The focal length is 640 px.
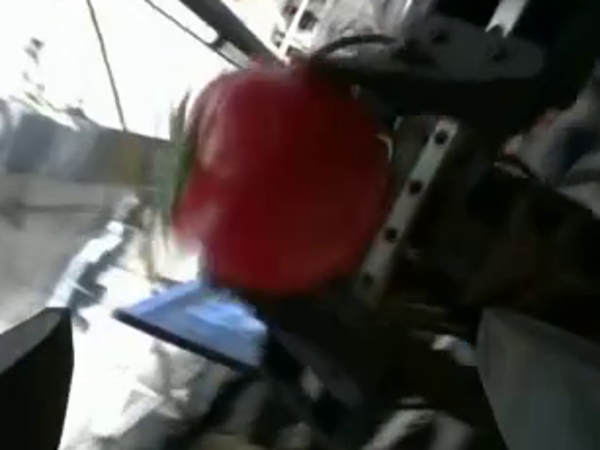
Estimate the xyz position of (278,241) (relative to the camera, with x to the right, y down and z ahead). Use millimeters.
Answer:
(-7, 5, 177)

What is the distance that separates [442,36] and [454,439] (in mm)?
804

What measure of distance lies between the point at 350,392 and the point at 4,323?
4009 mm

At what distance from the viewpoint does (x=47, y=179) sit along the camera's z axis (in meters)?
3.609

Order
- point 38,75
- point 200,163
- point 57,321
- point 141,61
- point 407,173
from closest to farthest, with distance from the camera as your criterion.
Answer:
point 57,321, point 200,163, point 407,173, point 38,75, point 141,61

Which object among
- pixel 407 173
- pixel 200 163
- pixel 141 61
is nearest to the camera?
pixel 200 163

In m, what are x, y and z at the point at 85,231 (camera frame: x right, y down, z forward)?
(-1.442, 0.046, 4.101)

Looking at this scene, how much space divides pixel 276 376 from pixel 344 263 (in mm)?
105

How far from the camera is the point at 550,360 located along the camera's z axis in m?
0.091

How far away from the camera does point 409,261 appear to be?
24.6cm

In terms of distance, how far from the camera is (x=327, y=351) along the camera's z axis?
23.0 cm

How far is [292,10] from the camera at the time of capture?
181.02 inches

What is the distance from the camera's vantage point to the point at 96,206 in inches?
161.83

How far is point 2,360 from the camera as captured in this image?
0.079 metres

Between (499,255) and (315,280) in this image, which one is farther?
(499,255)

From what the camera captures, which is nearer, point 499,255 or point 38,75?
point 499,255

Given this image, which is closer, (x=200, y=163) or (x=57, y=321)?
(x=57, y=321)

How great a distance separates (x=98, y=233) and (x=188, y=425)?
3348 millimetres

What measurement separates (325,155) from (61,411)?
10.2 cm

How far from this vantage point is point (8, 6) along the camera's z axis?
286.4cm

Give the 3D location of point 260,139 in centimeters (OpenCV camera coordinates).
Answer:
(-1.1, -2.3, 17.1)

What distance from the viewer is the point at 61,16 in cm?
319.6

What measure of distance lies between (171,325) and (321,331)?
79.3cm
